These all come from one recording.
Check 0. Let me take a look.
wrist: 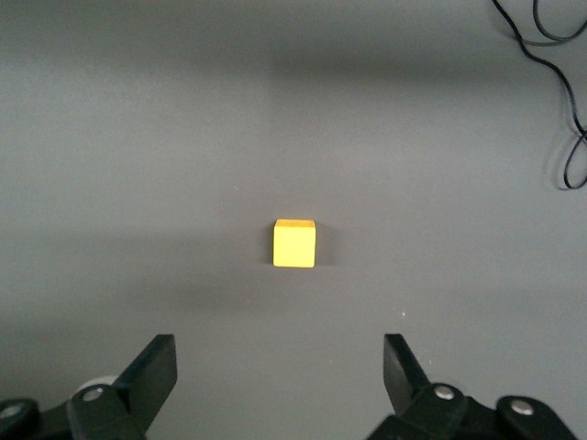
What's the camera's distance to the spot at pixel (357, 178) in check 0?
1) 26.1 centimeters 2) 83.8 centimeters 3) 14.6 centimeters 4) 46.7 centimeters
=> 4
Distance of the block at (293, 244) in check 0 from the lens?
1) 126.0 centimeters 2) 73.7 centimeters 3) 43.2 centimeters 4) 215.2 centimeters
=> 3
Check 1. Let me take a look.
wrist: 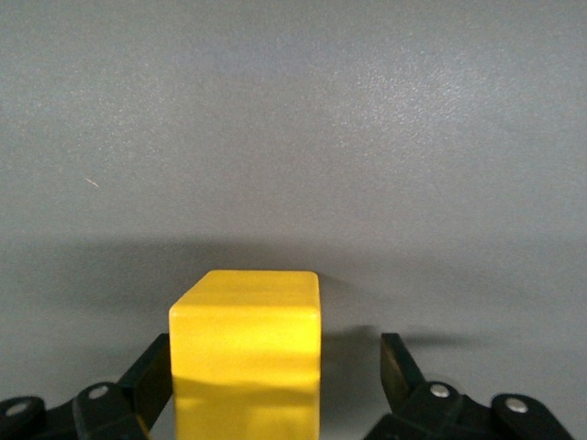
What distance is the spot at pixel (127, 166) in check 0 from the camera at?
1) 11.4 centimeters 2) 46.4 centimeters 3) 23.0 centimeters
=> 2
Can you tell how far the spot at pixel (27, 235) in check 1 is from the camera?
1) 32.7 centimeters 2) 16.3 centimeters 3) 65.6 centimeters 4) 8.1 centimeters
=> 2
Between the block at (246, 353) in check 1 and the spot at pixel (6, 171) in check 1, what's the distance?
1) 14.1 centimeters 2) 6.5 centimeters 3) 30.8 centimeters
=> 1
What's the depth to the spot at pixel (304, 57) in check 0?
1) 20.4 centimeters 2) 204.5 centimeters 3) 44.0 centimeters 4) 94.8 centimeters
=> 3
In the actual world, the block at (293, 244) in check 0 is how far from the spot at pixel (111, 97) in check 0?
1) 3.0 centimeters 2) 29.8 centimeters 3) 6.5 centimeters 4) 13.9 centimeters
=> 2
